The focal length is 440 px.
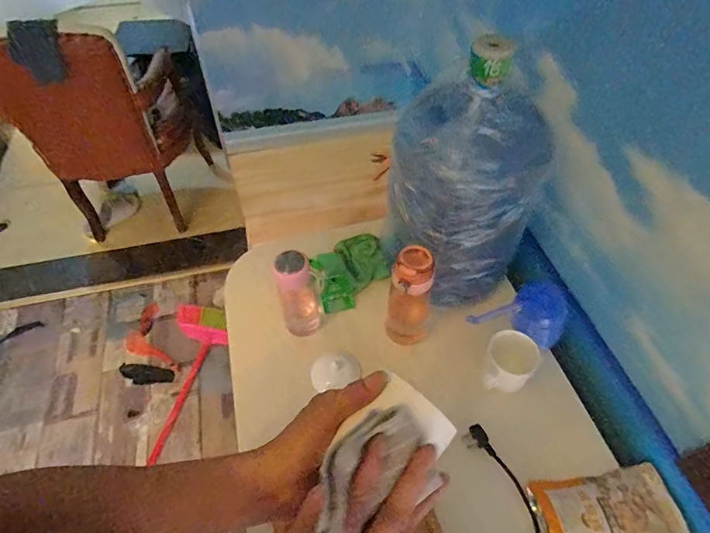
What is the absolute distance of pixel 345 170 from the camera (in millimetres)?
1648

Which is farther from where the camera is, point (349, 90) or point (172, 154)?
point (172, 154)

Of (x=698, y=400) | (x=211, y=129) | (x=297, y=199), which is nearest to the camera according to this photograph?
(x=698, y=400)

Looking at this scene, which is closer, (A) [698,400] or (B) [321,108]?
(A) [698,400]

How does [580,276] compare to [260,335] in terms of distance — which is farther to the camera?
[260,335]

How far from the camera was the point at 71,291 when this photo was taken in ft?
6.06

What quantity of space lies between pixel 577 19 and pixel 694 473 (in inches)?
27.95

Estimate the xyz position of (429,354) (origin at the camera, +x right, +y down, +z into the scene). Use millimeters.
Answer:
(142, 167, 826)

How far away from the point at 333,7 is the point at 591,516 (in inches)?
50.01

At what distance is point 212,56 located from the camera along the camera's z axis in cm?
125.6

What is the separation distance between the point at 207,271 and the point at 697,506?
5.728ft

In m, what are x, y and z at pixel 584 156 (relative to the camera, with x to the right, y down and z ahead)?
(0.395, -0.188, 0.747)

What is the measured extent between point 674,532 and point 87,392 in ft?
5.73

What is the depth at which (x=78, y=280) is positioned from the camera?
197.4cm

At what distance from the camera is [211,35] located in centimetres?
120.2

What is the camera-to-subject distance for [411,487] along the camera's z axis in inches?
12.51

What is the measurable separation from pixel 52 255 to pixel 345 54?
169.1cm

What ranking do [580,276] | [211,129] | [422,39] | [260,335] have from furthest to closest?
[211,129] → [422,39] → [260,335] → [580,276]

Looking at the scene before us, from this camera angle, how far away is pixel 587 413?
756 mm

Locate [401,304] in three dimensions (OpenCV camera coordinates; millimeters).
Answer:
(88, 71, 826)

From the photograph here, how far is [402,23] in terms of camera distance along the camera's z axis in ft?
4.21

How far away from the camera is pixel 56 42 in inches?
47.51

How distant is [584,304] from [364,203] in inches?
44.19
